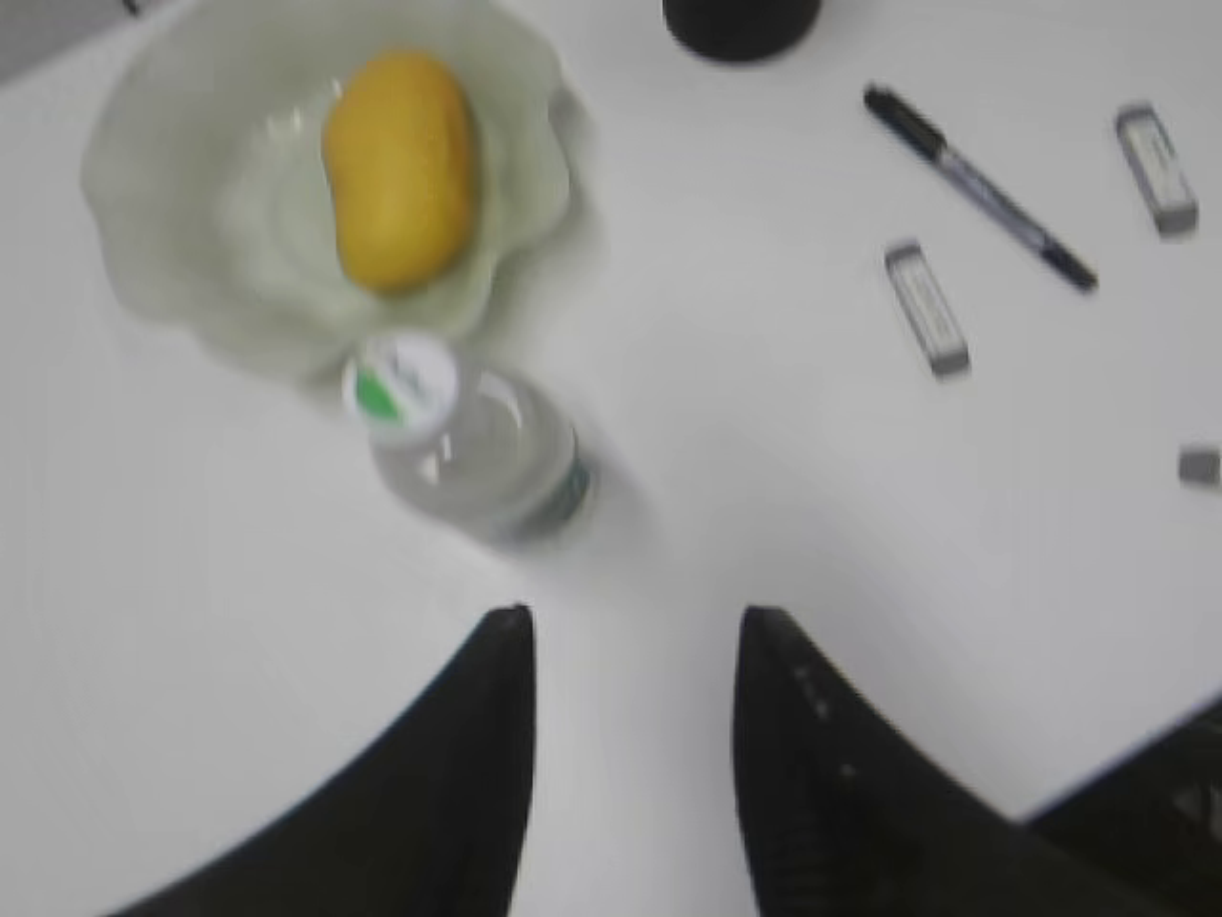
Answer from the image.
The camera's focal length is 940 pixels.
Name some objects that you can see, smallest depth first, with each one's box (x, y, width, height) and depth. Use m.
- clear plastic bottle: [344, 332, 246, 211], 0.268 m
- small grey rectangular stick: [1178, 447, 44, 38], 0.370 m
- yellow mango: [323, 52, 154, 240], 0.388 m
- small grey rectangular stick: [884, 241, 86, 137], 0.395 m
- small grey rectangular stick: [1115, 103, 84, 134], 0.403 m
- black marker pen: [865, 86, 233, 206], 0.423 m
- pale green bowl: [82, 0, 487, 380], 0.437 m

